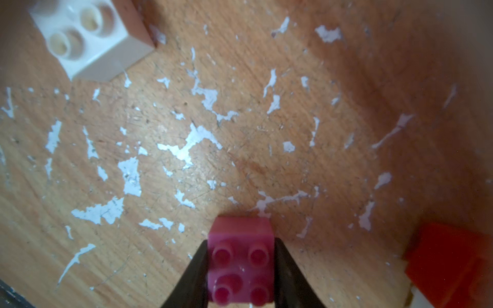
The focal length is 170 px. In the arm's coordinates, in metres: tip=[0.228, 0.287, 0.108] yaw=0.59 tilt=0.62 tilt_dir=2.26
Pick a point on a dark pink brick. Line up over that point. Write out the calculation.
Dark pink brick: pixel (241, 261)
Going straight down, the gripper lands at: (242, 248)
Gap right in the image ≈ 0.000 m
Gap up in the image ≈ -0.002 m
Image right, in the arm's axes = (cos(yaw), sin(yaw)) = (cos(0.59), sin(0.59)) = (0.831, 0.556)
Image up, in the arm's axes = (-sin(yaw), cos(yaw)) = (-0.556, 0.831)
Move = gap right × image right + gap up × image up = 0.000 × (0.831, 0.556) + (-0.002) × (-0.556, 0.831) = (0.001, -0.002) m
New position = tip + move = (0.228, 0.287) + (0.001, -0.002) = (0.229, 0.285) m
Distance to move = √(0.001² + (-0.002)²) = 0.002 m
Lined up to begin with (within 0.02 m)? 0.002 < 0.02, so yes
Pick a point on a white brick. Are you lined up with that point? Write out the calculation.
White brick: pixel (90, 40)
Going straight down, the gripper lands at: (242, 248)
Gap right in the image ≈ -0.064 m
Gap up in the image ≈ 0.090 m
Image right, in the arm's axes = (cos(yaw), sin(yaw)) = (cos(0.59), sin(0.59)) = (0.831, 0.556)
Image up, in the arm's axes = (-sin(yaw), cos(yaw)) = (-0.556, 0.831)
Move = gap right × image right + gap up × image up = -0.064 × (0.831, 0.556) + 0.090 × (-0.556, 0.831) = (-0.103, 0.039) m
New position = tip + move = (0.228, 0.287) + (-0.103, 0.039) = (0.125, 0.326) m
Distance to move = √((-0.103)² + 0.039²) = 0.110 m
Lined up (within 0.02 m)? 0.110 ≥ 0.02, so no
